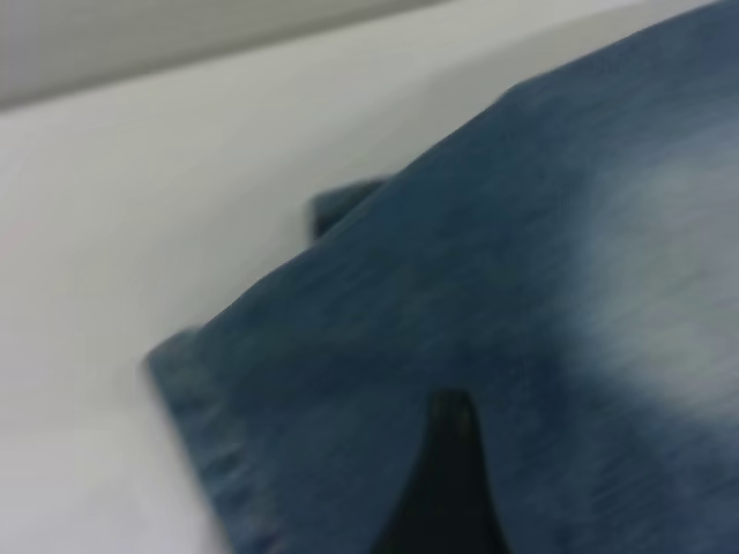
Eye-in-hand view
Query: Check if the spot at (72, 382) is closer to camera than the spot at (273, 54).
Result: yes
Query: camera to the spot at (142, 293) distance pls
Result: 0.25 m
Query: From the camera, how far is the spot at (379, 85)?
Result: 0.28 m
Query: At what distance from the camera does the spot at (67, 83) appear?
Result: 0.28 m
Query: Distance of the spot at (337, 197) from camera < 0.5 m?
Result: yes
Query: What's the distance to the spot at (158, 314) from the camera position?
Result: 0.25 m
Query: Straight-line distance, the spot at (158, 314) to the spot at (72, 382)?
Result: 0.04 m
